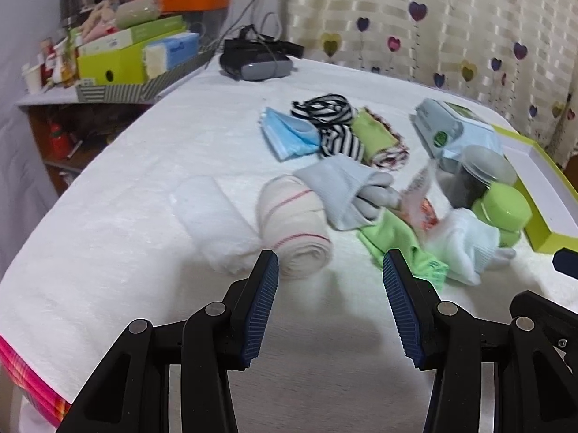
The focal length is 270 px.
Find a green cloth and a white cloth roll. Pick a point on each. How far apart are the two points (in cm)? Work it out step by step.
Green cloth: pixel (392, 233), depth ≈ 20.2 cm
White cloth roll: pixel (289, 211), depth ≈ 18.3 cm
Offset in the image plane ≈ 7.7 cm
Depth offset = 20.2 - 18.3 = 1.9 cm
Distance = sqrt(offset in the image plane^2 + depth offset^2) = sqrt(7.7^2 + 1.9^2) = 7.9 cm
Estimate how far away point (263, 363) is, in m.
0.137
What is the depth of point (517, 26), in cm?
67.1
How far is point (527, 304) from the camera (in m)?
0.101
